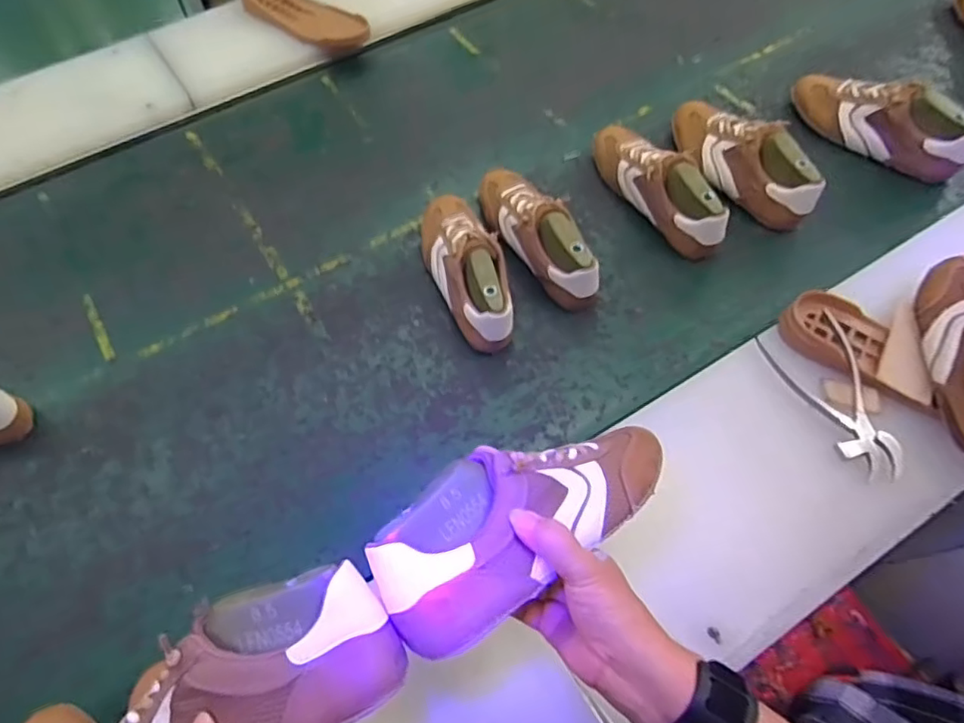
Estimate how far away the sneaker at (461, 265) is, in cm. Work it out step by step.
Edge pixels: (432, 200), (508, 344)
Real size across the view ~ 22.1 cm
Size in the image = sqrt((508 - 432)**2 + (344 - 200)**2) = 163 px
Focal length ~ 580 px
Depth = focal length * real size / size in the image = 580 * 22.1 / 163 = 78.6 cm
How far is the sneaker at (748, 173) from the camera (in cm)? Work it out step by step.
Edge pixels: (690, 101), (806, 217)
Real size across the view ~ 24.4 cm
Size in the image = sqrt((806 - 690)**2 + (217 - 101)**2) = 164 px
Depth = focal length * real size / size in the image = 580 * 24.4 / 164 = 86.3 cm
